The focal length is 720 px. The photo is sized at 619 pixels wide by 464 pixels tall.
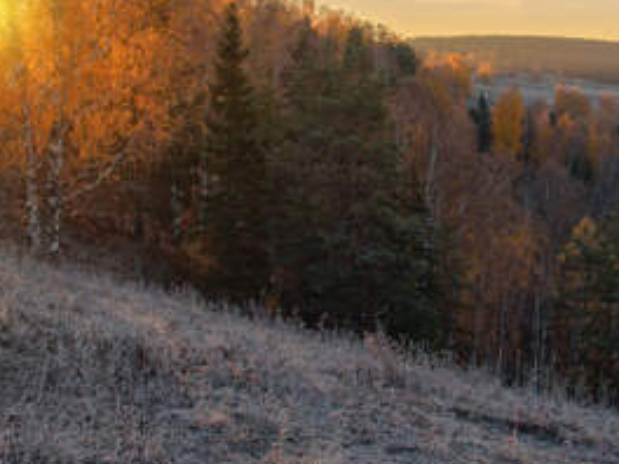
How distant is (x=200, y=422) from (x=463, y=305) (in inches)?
673

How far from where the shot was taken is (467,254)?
26.6 m

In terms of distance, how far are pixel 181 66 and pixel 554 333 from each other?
22.2m

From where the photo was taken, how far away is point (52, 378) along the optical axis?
690 centimetres

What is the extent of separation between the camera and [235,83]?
2171 cm

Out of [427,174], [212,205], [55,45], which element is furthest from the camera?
[427,174]

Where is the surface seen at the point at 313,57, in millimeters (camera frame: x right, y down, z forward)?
(160, -6362, 25905)

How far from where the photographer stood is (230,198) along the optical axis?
21176 millimetres

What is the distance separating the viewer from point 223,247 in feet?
69.2

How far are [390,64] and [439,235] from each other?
30483 millimetres

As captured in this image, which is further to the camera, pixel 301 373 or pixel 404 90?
pixel 404 90

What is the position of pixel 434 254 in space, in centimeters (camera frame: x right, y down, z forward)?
(352, 59, 2000)

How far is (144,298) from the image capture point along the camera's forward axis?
11555mm

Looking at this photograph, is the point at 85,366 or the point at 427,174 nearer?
the point at 85,366

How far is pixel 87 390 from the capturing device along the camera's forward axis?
22.1ft

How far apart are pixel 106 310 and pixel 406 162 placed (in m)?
13.0

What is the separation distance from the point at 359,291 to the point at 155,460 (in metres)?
13.5

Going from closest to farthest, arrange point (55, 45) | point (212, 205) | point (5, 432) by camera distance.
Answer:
point (5, 432), point (55, 45), point (212, 205)

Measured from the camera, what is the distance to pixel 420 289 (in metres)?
19.1

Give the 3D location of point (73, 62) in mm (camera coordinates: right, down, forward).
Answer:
(-4093, -3065, 13319)

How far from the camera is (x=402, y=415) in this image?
24.0 feet

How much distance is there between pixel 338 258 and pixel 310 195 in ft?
6.79

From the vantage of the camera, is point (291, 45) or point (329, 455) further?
point (291, 45)
